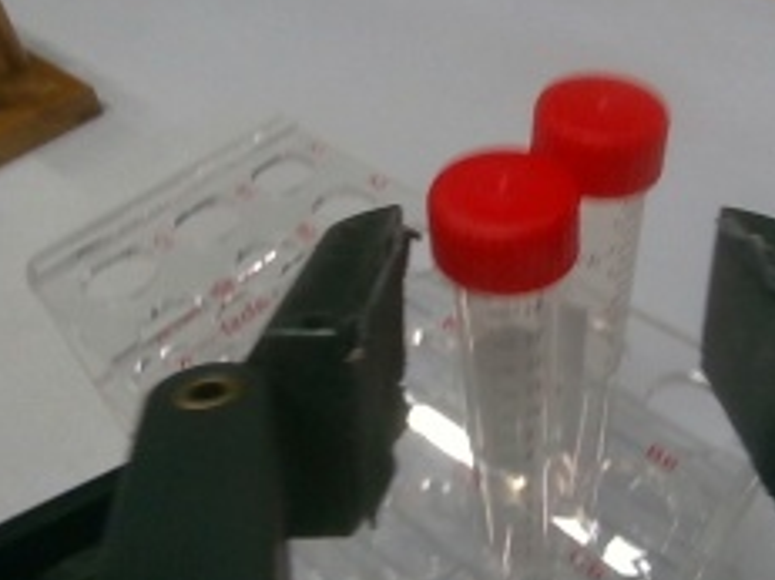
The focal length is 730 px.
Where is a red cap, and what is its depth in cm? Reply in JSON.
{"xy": [504, 196], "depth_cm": 9.7}
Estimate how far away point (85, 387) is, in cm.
22.9
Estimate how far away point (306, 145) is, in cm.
20.2
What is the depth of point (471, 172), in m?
0.101
